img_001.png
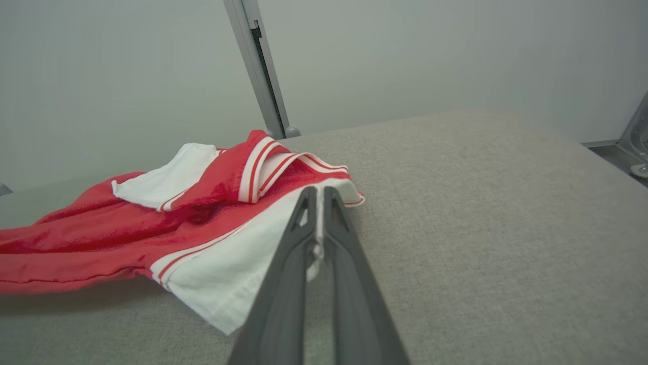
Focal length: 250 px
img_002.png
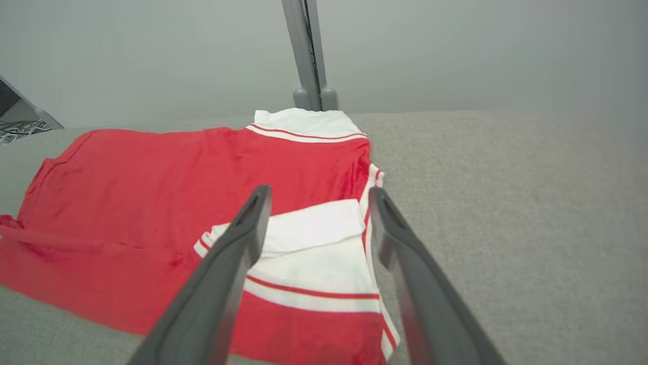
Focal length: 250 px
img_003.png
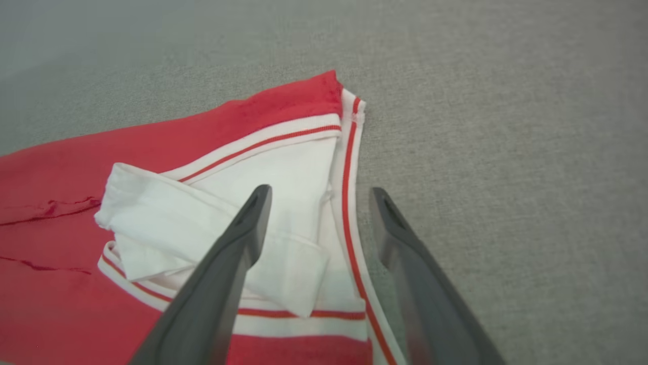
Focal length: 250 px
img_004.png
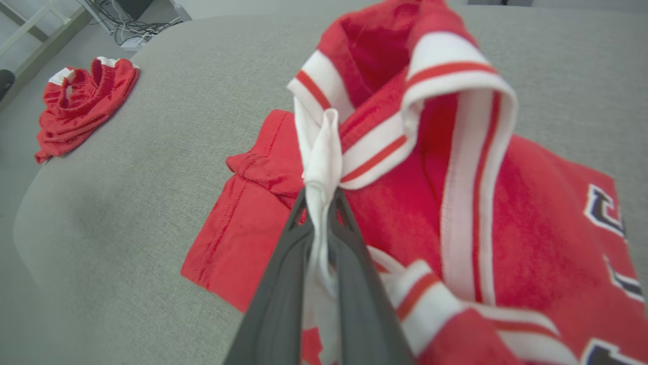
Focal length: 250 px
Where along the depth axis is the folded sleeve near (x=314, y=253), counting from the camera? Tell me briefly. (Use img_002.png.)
19.6 cm.
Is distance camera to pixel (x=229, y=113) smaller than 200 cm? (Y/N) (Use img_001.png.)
Y.
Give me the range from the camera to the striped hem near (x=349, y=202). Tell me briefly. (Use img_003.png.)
Looks like 13.7 cm.
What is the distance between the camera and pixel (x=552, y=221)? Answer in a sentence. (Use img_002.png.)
Its depth is about 20.0 cm.
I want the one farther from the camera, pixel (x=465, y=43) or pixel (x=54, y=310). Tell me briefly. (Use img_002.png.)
Looks like pixel (x=465, y=43).
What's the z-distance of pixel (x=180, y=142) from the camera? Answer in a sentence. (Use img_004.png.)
It's roughly 27.1 cm from the lens.
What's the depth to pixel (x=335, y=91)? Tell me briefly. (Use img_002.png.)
Maybe 59.3 cm.
